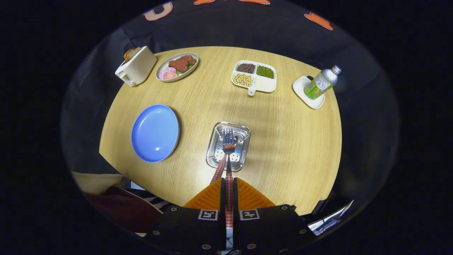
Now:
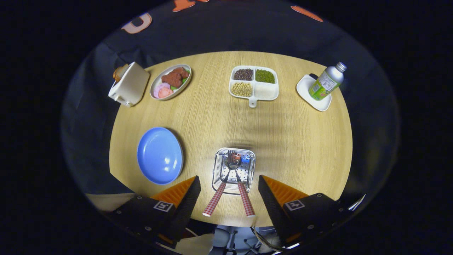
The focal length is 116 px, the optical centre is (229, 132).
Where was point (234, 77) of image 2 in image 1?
[237, 69]
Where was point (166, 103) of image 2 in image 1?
[169, 85]
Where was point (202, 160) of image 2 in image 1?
[197, 140]
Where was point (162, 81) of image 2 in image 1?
[169, 66]
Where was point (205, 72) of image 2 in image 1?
[210, 62]
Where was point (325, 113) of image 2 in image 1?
[317, 111]
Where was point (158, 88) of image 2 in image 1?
[164, 71]
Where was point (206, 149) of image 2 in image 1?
[202, 129]
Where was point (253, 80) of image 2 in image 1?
[254, 73]
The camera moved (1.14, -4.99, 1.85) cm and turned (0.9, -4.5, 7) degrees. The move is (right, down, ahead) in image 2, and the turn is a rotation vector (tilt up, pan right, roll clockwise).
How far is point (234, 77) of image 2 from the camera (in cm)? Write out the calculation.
In image 1: (237, 69)
Lens distortion: too large to triangulate
Depth by eye ≈ 34.4 cm
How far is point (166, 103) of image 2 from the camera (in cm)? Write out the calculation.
In image 1: (169, 85)
Lens distortion: too large to triangulate
Depth by eye ≈ 37.3 cm
